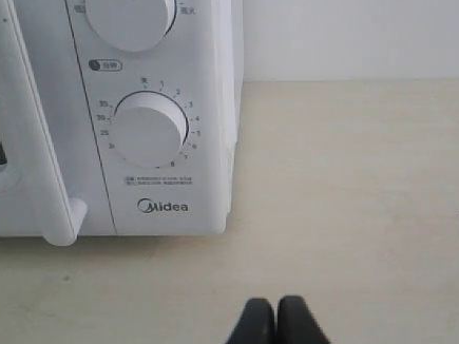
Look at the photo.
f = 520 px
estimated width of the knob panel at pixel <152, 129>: 1.8 inches
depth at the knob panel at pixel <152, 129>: 12.5 inches
